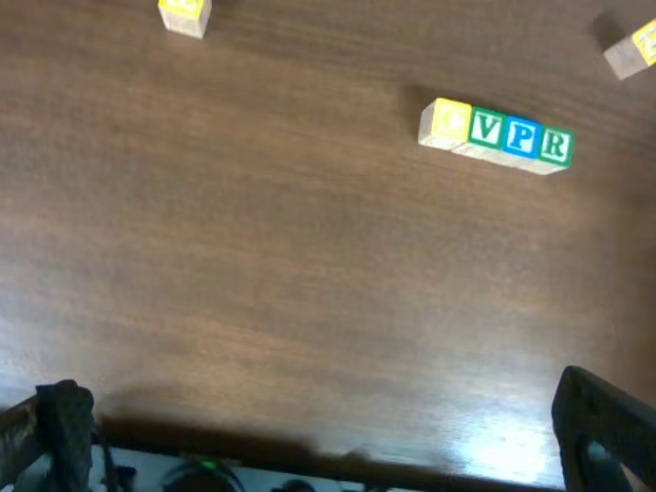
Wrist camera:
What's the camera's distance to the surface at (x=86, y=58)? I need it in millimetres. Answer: 330 millimetres.
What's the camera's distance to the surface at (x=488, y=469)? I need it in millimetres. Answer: 371 millimetres.
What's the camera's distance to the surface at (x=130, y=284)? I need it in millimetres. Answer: 328 millimetres.
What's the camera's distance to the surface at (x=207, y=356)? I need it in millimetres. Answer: 336 millimetres.
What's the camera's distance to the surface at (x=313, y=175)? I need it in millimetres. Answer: 357 millimetres.
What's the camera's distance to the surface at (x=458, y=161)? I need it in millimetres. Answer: 380 millimetres.
